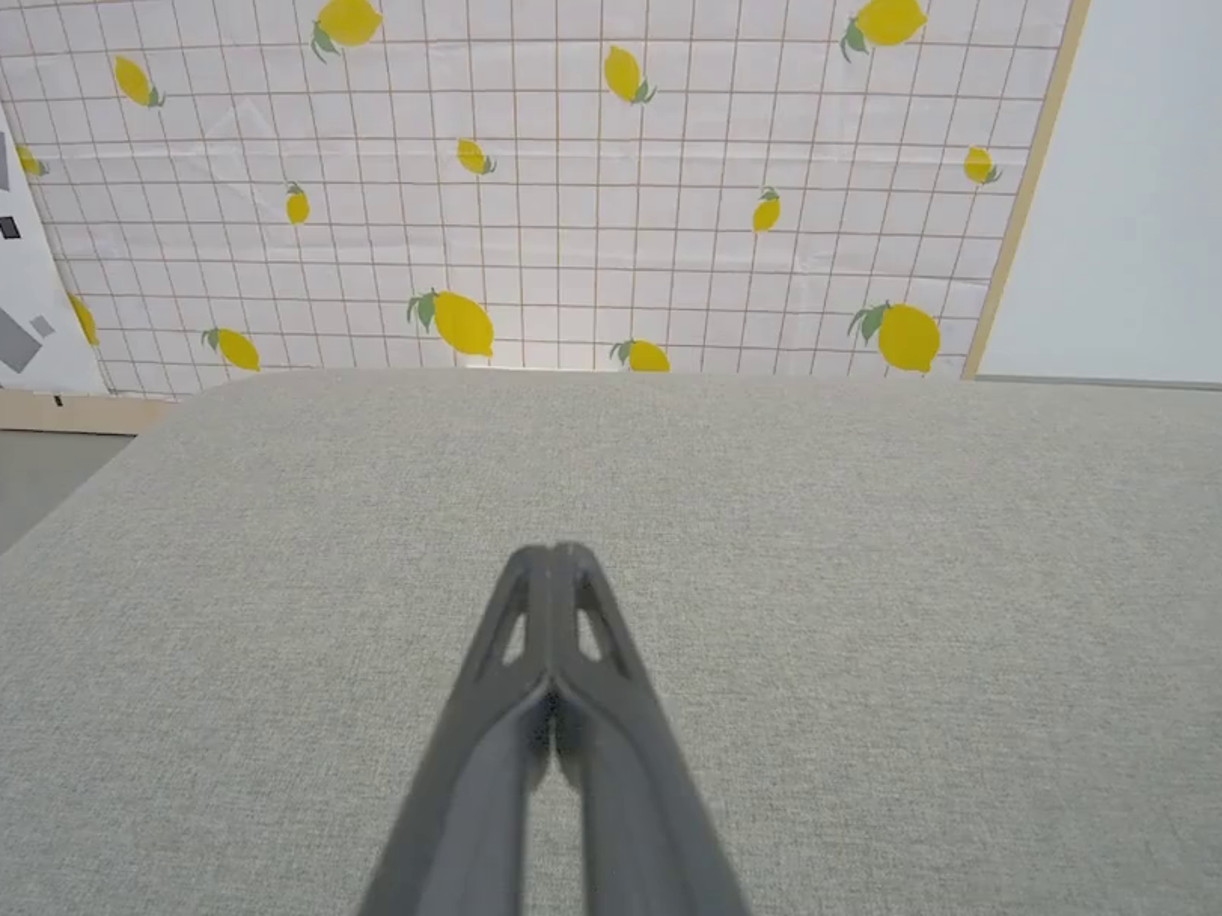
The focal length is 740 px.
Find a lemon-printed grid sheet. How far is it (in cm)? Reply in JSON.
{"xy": [624, 186], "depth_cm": 90.4}
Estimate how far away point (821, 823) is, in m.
0.233
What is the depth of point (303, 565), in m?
0.345
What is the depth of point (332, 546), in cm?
35.7
